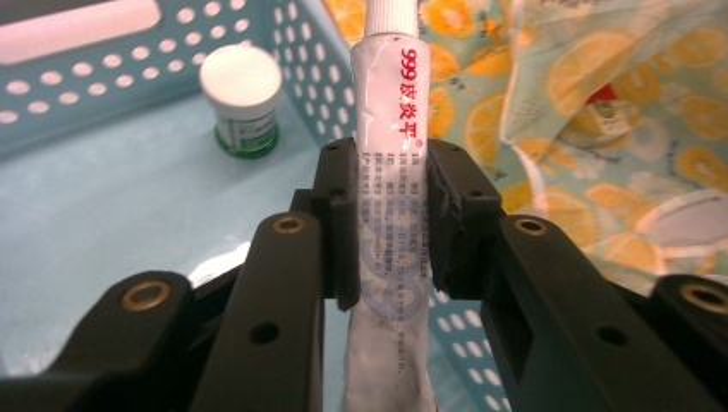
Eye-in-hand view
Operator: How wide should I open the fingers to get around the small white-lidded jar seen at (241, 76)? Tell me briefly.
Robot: About 1.3 inches across.
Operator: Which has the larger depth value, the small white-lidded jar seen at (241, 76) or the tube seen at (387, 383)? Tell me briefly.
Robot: Farther: the small white-lidded jar
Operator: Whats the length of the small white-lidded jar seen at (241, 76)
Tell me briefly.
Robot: Roughly 2.5 inches at its longest.
